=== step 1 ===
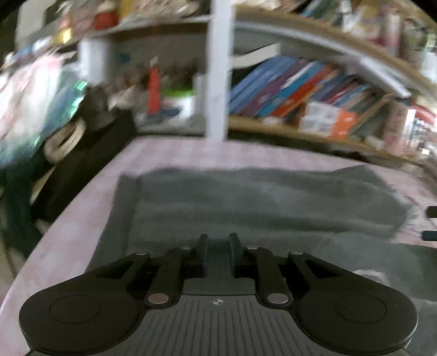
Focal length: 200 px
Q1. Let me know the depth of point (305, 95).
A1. 45.0 centimeters

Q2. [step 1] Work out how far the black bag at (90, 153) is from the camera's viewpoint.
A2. 31.0 centimeters

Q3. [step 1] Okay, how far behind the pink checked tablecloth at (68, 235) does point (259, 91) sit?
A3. 27.1 centimeters

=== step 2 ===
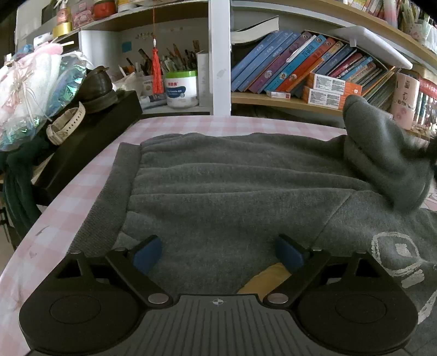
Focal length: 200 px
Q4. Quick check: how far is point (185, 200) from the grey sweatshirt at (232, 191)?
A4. 3.6 centimeters

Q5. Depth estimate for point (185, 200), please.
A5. 14.9 centimeters

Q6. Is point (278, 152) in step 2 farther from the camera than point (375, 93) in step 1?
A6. no

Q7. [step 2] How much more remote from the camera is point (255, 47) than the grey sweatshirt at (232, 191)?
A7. 25.0 centimeters

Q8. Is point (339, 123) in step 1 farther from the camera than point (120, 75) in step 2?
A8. no

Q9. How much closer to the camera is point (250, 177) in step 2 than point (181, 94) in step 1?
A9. 29.5 centimeters

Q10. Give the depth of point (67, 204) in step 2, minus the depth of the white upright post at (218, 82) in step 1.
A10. -19.3 centimeters

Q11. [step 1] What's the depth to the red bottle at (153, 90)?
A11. 42.1 centimeters

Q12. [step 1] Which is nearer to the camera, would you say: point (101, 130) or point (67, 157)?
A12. point (67, 157)

